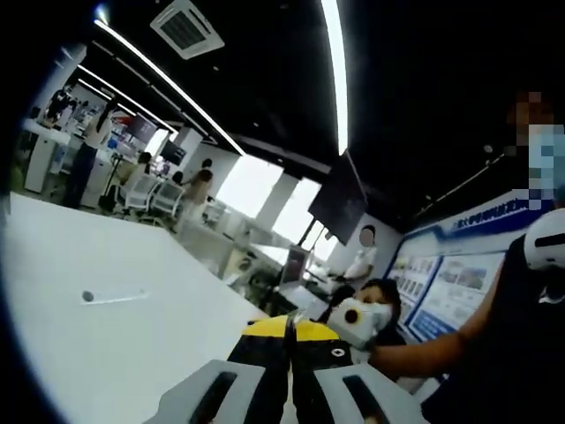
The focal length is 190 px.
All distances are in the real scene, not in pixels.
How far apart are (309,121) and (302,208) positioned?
99.28 inches

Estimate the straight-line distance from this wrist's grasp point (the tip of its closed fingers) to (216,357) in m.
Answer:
0.46

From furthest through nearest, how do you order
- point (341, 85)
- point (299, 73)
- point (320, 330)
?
point (299, 73) → point (341, 85) → point (320, 330)

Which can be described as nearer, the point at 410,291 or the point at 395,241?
the point at 410,291

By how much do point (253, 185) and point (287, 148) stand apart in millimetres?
1572

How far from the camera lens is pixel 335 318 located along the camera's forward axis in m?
0.26

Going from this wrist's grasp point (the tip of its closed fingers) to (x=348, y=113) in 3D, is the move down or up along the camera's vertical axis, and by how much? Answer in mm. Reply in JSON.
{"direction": "up", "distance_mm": 1292}

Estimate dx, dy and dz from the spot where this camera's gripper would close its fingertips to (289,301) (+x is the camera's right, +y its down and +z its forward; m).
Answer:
(-0.013, 0.293, 0.740)

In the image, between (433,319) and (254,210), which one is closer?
(433,319)

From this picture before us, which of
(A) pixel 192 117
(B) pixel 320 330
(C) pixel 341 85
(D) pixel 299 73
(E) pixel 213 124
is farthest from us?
(A) pixel 192 117

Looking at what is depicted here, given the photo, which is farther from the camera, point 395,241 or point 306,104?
point 395,241

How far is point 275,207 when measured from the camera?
5128 millimetres

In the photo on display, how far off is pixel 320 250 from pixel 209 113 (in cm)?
426.0

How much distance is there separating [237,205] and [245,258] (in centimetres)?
320.3

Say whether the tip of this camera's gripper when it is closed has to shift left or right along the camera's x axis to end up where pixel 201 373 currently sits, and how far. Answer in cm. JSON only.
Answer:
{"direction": "left", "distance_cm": 3.1}

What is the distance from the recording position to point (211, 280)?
32.78 inches

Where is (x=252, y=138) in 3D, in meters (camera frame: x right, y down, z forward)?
(-1.045, -2.456, 4.468)

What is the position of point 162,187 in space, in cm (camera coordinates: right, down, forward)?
(-204.2, -67.9, 238.4)

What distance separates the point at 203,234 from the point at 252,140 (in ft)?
13.90

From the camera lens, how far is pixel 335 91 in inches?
53.67

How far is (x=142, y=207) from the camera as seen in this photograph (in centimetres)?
210.2

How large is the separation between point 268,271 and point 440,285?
7.024ft

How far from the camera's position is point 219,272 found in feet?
3.40

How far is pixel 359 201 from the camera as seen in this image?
1.15 metres

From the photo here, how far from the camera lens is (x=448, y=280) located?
146.8 centimetres

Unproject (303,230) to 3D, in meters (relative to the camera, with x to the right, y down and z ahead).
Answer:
(0.288, 0.008, 4.912)

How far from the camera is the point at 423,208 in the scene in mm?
3154
